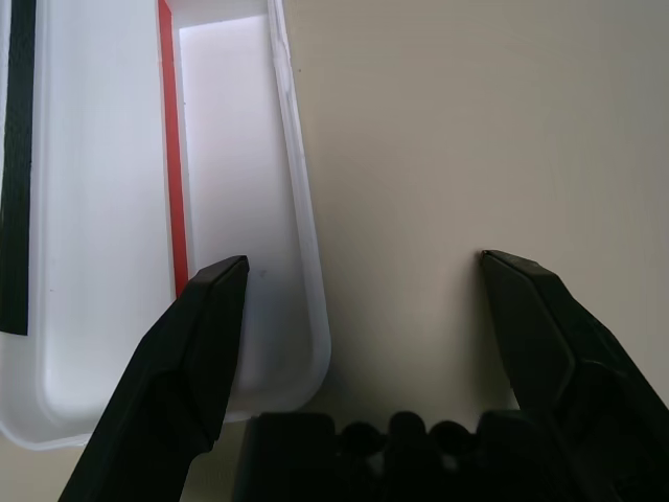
What's the distance to the point at [658, 352] from the camera position in inches?
4.5 in
How far is the point at [212, 328] from the point at [645, 348] in inches?
4.6 in
Determine the distance from the point at [524, 19] to the point at [413, 65]. (in inches)
1.7 in
